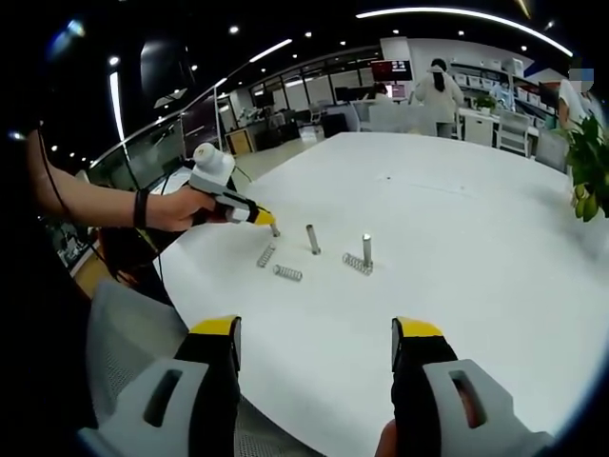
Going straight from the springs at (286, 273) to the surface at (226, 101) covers 6436 millimetres.
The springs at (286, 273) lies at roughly 333 millimetres from the camera.
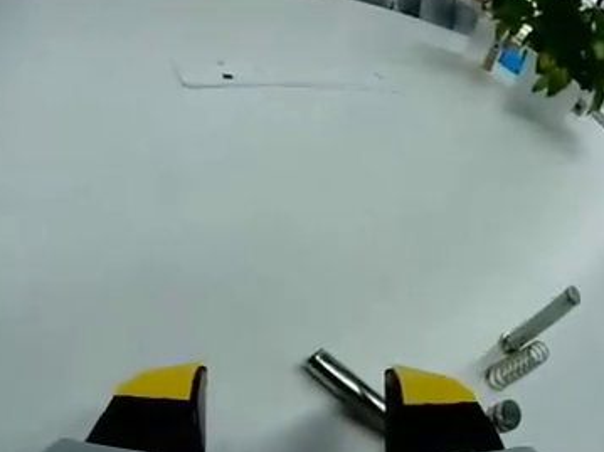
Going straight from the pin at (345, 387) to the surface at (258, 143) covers 179 millimetres.
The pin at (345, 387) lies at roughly 141 millimetres from the camera.
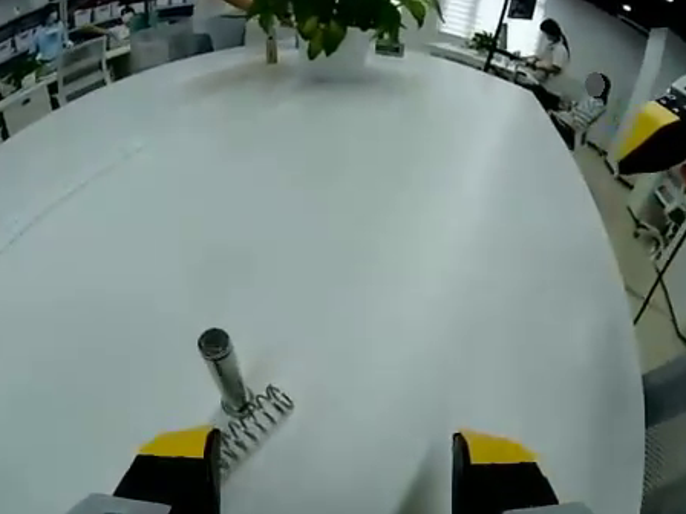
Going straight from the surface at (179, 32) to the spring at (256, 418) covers 3318 millimetres.
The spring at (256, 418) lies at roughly 133 millimetres from the camera.
